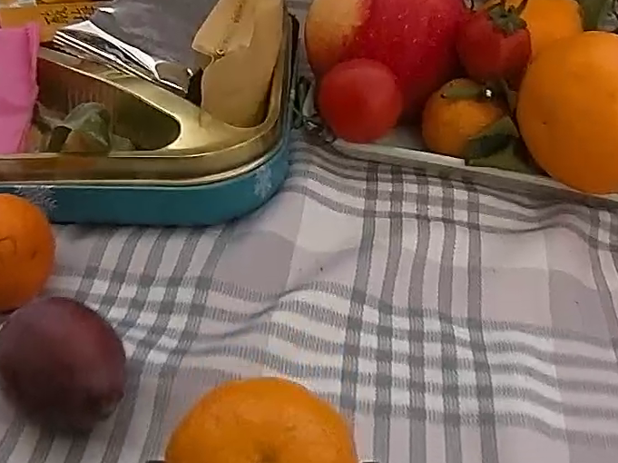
Operator: From this vantage point, how far off is the dark red fruit seen at 358,99? Roughly is fine.
Robot: about 26 cm
Operator: Would you mind estimating how wide the dark red fruit seen at 358,99 is? Roughly is fine.
Robot: about 3 cm
